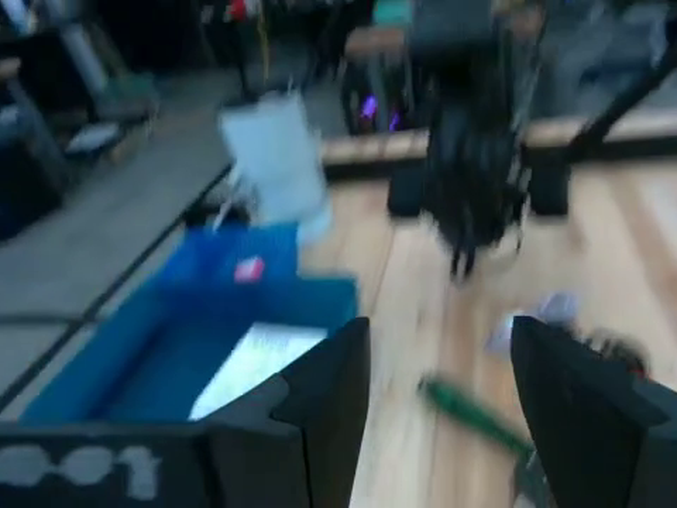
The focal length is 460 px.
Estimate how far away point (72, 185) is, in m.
3.283
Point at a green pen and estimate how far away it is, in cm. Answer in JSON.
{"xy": [478, 415], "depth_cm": 36.7}
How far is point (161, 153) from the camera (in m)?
3.571
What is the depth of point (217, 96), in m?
4.644
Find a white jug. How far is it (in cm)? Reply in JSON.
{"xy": [274, 148], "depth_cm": 56.5}
